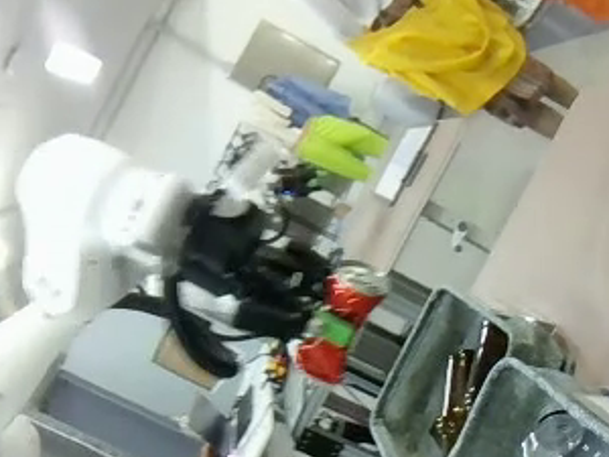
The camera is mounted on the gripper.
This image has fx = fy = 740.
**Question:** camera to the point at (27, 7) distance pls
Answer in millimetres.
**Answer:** 3611

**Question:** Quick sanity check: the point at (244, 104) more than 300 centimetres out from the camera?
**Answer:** Yes.

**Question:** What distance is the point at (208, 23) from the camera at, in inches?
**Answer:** 236.2

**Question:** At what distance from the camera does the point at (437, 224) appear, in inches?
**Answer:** 104.2

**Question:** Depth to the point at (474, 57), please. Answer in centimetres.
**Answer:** 244.0

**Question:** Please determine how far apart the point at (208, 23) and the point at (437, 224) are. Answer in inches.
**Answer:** 156.7

